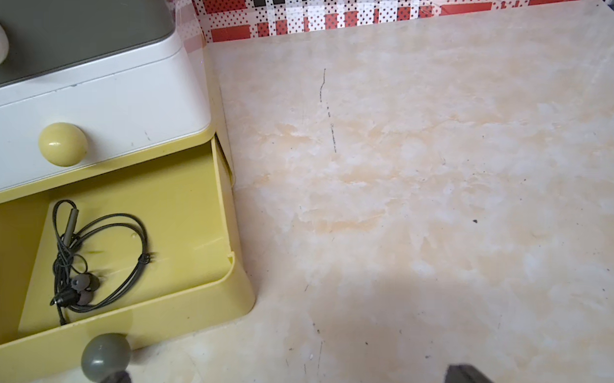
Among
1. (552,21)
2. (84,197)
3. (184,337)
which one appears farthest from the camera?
(552,21)

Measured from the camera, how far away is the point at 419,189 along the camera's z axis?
0.306 m

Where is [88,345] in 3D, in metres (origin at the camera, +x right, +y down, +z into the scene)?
(-0.144, 0.095, 0.204)

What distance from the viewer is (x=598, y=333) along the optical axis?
0.221 meters

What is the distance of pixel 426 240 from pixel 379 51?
0.909 ft

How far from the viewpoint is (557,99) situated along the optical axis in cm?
35.9

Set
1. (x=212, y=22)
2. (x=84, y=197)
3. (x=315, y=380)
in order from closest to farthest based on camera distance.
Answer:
(x=315, y=380), (x=84, y=197), (x=212, y=22)

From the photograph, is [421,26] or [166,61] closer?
[166,61]

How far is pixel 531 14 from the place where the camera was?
46.4 cm

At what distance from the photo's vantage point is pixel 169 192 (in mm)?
326

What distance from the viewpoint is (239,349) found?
23.4 cm

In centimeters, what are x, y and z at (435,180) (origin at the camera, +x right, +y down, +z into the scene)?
(11.7, -0.9, 31.1)

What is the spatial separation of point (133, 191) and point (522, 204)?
362mm

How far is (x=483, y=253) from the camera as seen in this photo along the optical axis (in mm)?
262

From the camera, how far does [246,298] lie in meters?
0.236

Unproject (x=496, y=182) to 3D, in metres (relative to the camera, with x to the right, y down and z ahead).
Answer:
(0.167, -0.007, 0.303)

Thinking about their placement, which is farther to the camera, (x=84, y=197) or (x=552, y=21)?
(x=552, y=21)

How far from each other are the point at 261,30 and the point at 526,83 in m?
0.383

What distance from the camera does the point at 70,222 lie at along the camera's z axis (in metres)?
0.292

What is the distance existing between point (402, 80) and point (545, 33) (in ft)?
0.632

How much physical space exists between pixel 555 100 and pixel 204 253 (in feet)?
1.240

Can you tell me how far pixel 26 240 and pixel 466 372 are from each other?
360 millimetres

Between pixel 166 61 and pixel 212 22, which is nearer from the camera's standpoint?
pixel 166 61
